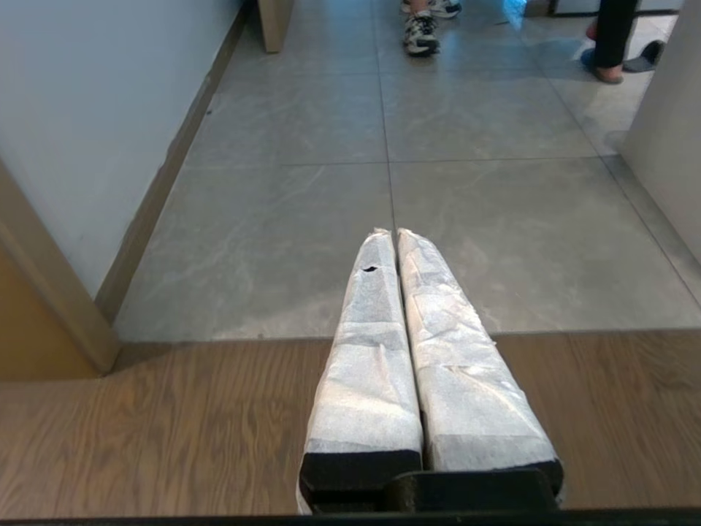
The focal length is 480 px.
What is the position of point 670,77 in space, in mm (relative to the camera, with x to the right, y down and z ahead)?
(761, -441, 1134)

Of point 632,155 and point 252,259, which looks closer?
point 252,259

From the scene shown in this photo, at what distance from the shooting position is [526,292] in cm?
100.9

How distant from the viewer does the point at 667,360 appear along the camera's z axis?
0.88 metres

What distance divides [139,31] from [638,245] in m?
1.28

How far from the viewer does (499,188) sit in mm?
1276

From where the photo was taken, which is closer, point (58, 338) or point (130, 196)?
point (58, 338)

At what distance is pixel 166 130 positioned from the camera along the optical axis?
131.2cm

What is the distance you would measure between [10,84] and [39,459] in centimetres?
58.9

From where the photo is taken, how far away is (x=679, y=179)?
1.11 metres

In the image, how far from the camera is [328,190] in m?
1.29

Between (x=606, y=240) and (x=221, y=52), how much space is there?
1519 mm

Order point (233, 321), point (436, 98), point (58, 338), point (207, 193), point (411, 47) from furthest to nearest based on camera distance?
point (411, 47)
point (436, 98)
point (207, 193)
point (233, 321)
point (58, 338)

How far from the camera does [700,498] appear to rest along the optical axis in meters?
0.69

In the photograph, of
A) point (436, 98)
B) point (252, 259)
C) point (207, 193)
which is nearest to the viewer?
point (252, 259)

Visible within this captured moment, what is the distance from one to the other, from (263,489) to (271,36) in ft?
5.75

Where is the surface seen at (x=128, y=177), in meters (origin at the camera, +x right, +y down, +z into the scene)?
(-0.498, -0.192, 1.078)

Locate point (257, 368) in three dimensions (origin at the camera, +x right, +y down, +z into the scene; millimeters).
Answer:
(-172, 197, 888)

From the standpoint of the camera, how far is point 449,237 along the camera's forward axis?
44.85 inches

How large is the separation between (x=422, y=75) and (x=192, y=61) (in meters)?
0.81

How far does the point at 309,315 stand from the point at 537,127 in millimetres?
1001

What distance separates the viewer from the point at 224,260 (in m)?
1.10

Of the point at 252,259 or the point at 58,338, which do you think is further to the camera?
the point at 252,259
